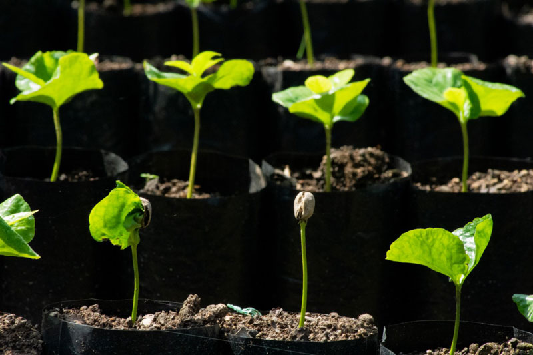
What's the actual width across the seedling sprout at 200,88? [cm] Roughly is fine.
Around 6 centimetres, I'd say.
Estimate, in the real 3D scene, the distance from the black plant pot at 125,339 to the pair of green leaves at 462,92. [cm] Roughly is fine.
roughly 26 centimetres
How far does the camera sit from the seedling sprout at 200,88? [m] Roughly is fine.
About 0.65 metres.
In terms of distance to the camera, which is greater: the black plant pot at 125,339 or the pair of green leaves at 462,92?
The pair of green leaves is further.
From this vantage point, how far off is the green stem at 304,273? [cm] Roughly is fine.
About 52 centimetres from the camera.
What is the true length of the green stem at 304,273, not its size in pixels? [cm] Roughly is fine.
Estimated 5 centimetres.
